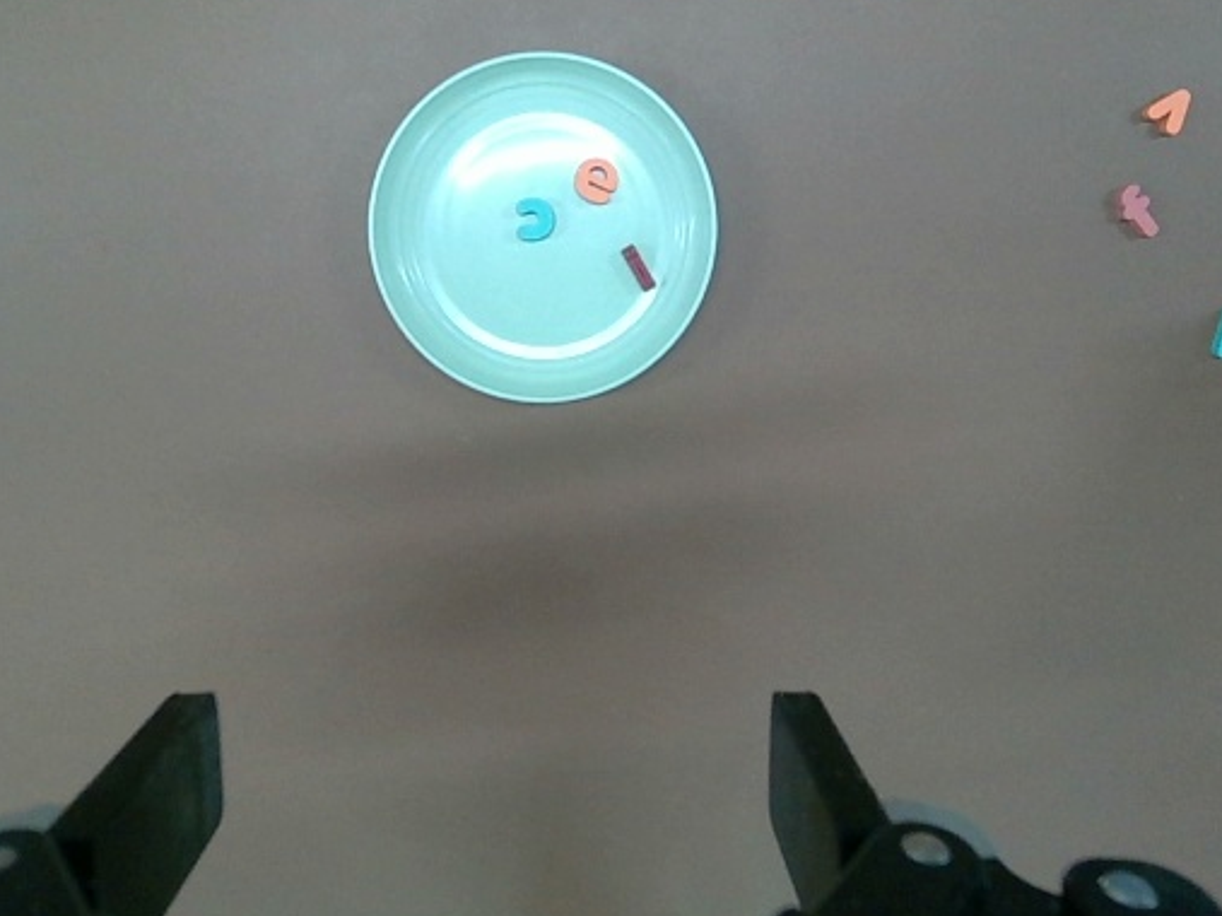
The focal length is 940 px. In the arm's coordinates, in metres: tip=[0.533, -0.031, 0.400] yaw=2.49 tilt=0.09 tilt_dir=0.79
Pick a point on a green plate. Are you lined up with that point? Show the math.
Green plate: at (509, 278)
Going straight down, the gripper lands at: (547, 347)
Gap right in the image ~ -0.022 m
Gap up in the image ~ 0.041 m
Image right, in the arm's axes = (cos(yaw), sin(yaw)) = (cos(2.49), sin(2.49)) = (-0.795, 0.606)
Image up, in the arm's axes = (-sin(yaw), cos(yaw)) = (-0.606, -0.795)
Move = gap right * image right + gap up * image up = -0.022 * (-0.795, 0.606) + 0.041 * (-0.606, -0.795) = (-0.007, -0.046) m
New position = tip + move = (0.533, -0.031) + (-0.007, -0.046) = (0.526, -0.077) m
Length of the move = sqrt((-0.007)**2 + (-0.046)**2) = 0.047 m
Lined up (within 0.02 m)? 0.047 >= 0.02, so no
